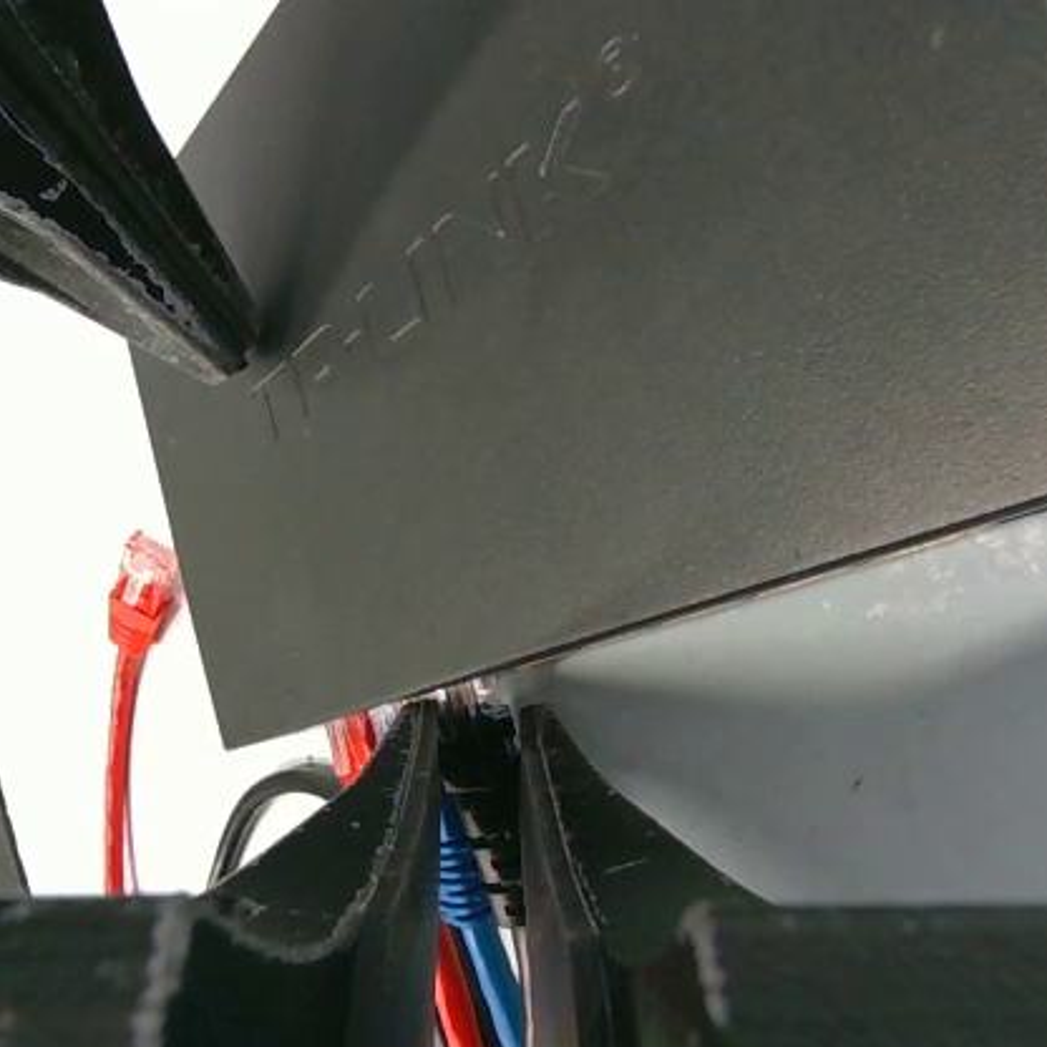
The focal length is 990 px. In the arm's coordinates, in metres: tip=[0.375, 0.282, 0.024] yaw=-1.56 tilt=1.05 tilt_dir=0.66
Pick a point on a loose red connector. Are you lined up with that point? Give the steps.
Loose red connector: pixel (134, 602)
Going straight down, the gripper lands at: (491, 720)
Offset right in the picture ≈ -0.134 m
Offset up in the picture ≈ 0.007 m
Picture right, in the arm's axes = (cos(yaw), sin(yaw)) = (cos(-1.56), sin(-1.56)) = (0.011, -1.000)
Picture up, in the arm's axes = (-sin(yaw), cos(yaw)) = (1.000, 0.011)
Move = offset right · picture right + offset up · picture up = -0.134 · (0.011, -1.000) + 0.007 · (1.000, 0.011) = (0.006, 0.134) m
Goal = tip + move = (0.375, 0.282) + (0.006, 0.134) = (0.381, 0.416) m
Distance to move = √(0.006² + 0.134²) = 0.134 m
Lined up (within 0.02 m)? 0.134 ≥ 0.02, so no
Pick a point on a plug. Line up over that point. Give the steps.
Plug: pixel (461, 877)
Going straight down, the gripper lands at: (491, 720)
Offset right in the picture ≈ -0.004 m
Offset up in the picture ≈ -0.026 m
Picture right, in the arm's axes = (cos(yaw), sin(yaw)) = (cos(-1.56), sin(-1.56)) = (0.011, -1.000)
Picture up, in the arm's axes = (-sin(yaw), cos(yaw)) = (1.000, 0.011)
Move = offset right · picture right + offset up · picture up = -0.004 · (0.011, -1.000) + (-0.026) · (1.000, 0.011) = (-0.026, 0.004) m
Goal = tip + move = (0.375, 0.282) + (-0.026, 0.004) = (0.349, 0.286) m
Distance to move = √((-0.026)² + 0.004²) = 0.026 m
Already lined up (within 0.02 m)? 0.026 ≥ 0.02, so no
